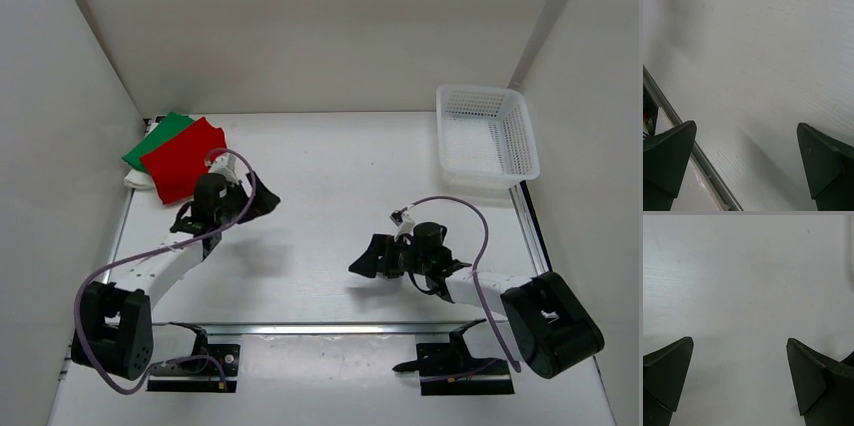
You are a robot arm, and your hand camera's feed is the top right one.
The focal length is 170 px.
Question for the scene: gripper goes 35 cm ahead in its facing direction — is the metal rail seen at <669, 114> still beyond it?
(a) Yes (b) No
b
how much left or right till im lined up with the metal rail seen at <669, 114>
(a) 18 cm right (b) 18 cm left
b
